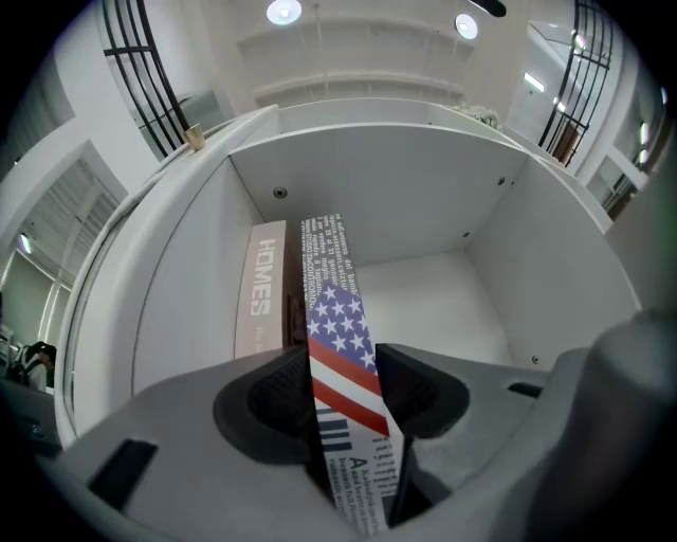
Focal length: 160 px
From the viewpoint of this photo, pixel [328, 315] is 9.1 cm away.
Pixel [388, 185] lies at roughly 16.8 cm from the camera.
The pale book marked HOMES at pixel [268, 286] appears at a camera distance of 11.7 cm.
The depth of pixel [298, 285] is 16.9 cm.
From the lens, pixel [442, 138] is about 11.9 cm away.
